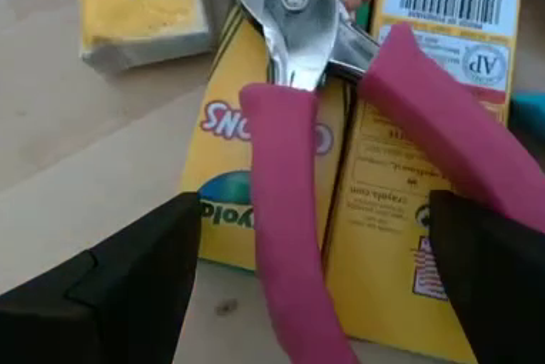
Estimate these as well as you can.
Getting the fingertips onto the pliers seen at 294,136 requires moving 5mm to the left, 20mm up and 6mm back.
